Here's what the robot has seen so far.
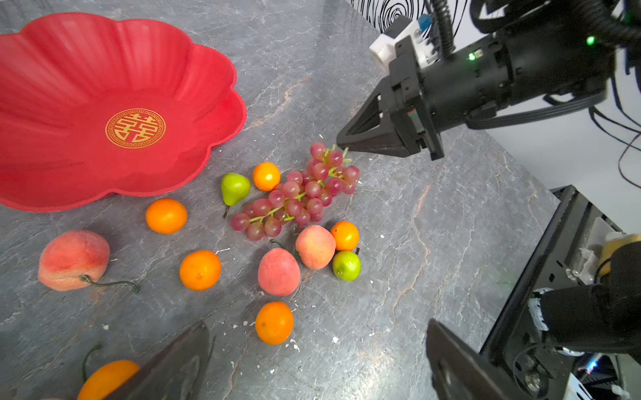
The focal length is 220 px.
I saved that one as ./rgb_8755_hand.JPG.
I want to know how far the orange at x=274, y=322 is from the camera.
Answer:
7.4 in
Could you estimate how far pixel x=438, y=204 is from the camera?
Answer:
13.3 in
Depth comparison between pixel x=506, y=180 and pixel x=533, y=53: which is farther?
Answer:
pixel x=506, y=180
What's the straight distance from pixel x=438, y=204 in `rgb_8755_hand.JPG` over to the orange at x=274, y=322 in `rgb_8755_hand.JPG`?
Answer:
11.0 in
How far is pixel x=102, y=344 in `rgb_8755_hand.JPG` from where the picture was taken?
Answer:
7.0 in
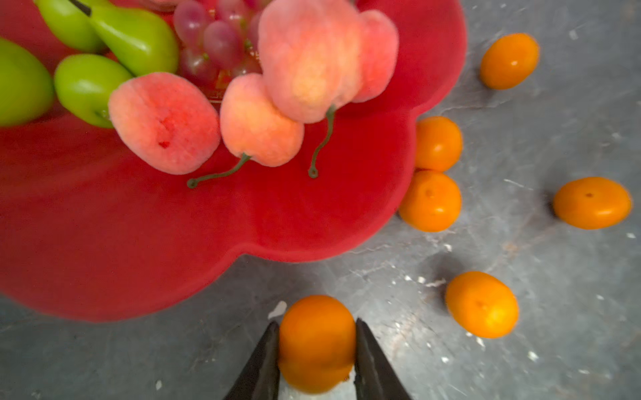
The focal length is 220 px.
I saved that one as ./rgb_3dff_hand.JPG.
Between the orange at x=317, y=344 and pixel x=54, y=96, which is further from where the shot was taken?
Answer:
pixel x=54, y=96
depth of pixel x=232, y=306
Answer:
4.7 in
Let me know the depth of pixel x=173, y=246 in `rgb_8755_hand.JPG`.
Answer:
8.8 in
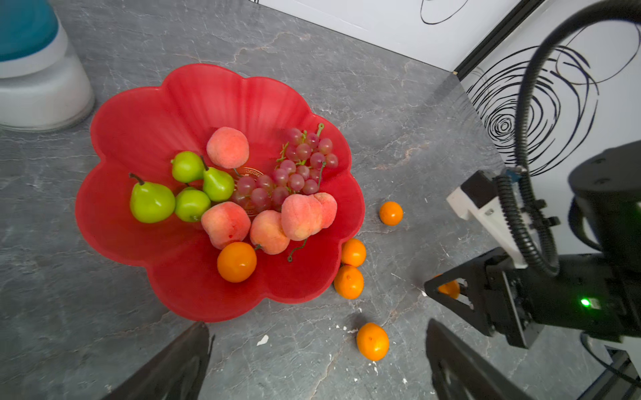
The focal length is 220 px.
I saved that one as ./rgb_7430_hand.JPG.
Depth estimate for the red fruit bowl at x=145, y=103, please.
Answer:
8.2 in
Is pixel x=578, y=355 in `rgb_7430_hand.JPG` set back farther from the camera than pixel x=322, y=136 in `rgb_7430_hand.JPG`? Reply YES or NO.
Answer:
YES
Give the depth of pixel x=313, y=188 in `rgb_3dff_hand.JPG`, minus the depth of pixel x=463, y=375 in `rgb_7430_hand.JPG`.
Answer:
1.7 in
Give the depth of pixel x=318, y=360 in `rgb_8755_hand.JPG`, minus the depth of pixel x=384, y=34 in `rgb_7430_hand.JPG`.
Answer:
-13.7 in
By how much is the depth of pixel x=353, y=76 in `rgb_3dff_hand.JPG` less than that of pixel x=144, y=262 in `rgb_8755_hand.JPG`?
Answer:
5.2 in
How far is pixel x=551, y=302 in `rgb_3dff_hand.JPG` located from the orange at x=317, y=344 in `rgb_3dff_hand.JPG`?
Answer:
7.0 in
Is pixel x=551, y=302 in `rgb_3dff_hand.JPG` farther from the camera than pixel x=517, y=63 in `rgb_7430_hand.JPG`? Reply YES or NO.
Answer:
NO
